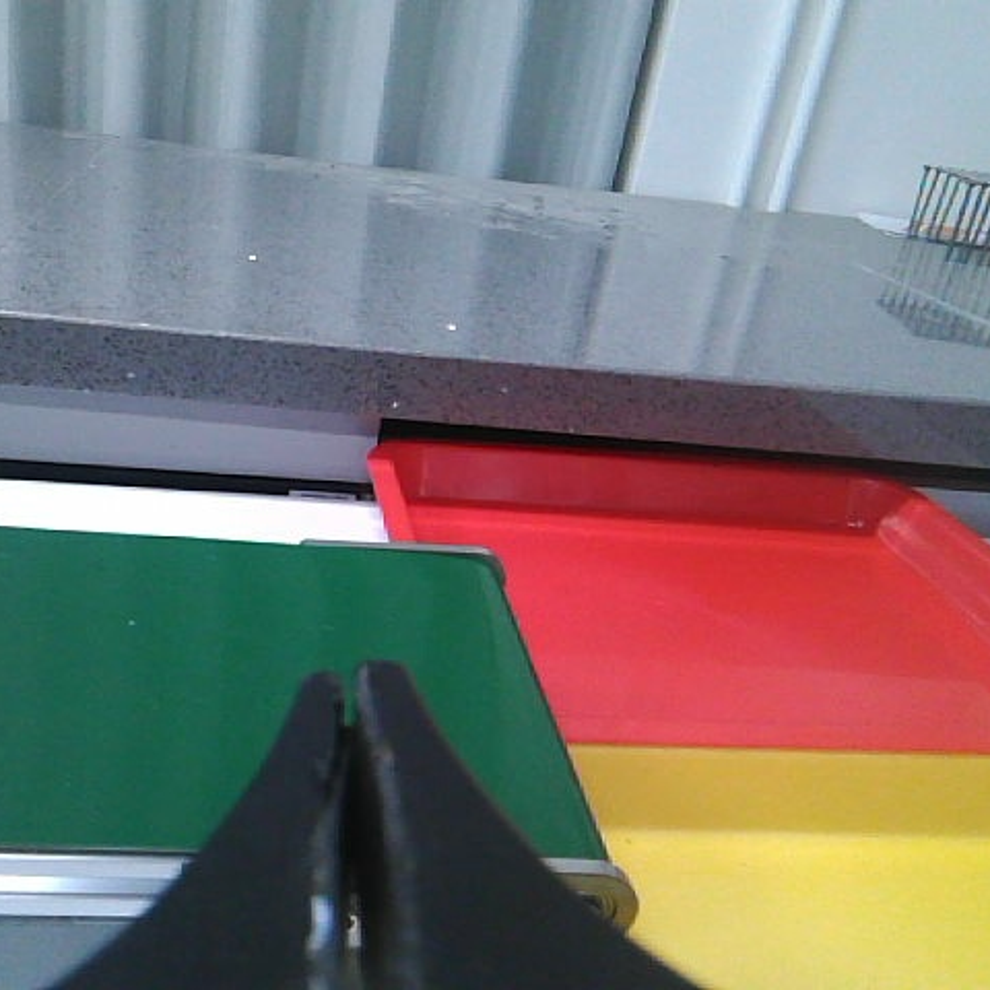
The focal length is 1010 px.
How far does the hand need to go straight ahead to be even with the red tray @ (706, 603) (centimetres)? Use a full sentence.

The approach depth from the fingertips to the red tray @ (706, 603) is about 35.8 cm.

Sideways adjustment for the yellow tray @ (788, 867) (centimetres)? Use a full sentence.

The sideways correction needed to align the end effector with the yellow tray @ (788, 867) is 15.0 cm to the right.

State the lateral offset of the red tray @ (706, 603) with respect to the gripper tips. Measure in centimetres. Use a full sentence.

With respect to the gripper tips, the lateral displacement of the red tray @ (706, 603) is 17.5 cm to the right.

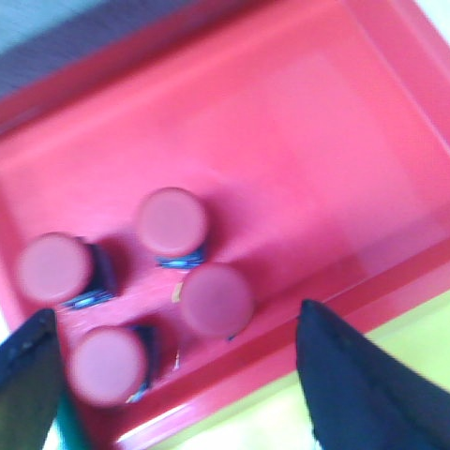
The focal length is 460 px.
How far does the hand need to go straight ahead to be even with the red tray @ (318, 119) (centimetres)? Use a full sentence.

The approach depth from the fingertips to the red tray is about 22.8 cm.

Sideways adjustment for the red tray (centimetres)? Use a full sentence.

The sideways correction needed to align the end effector with the red tray is 9.6 cm to the right.

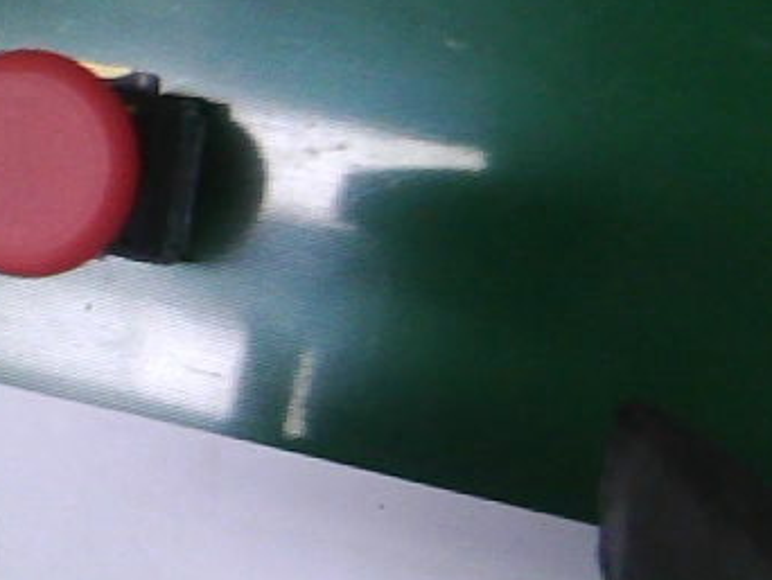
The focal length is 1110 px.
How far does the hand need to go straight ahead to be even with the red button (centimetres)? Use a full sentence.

The approach depth from the fingertips to the red button is about 7.7 cm.

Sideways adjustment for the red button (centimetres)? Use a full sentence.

The sideways correction needed to align the end effector with the red button is 4.0 cm to the left.

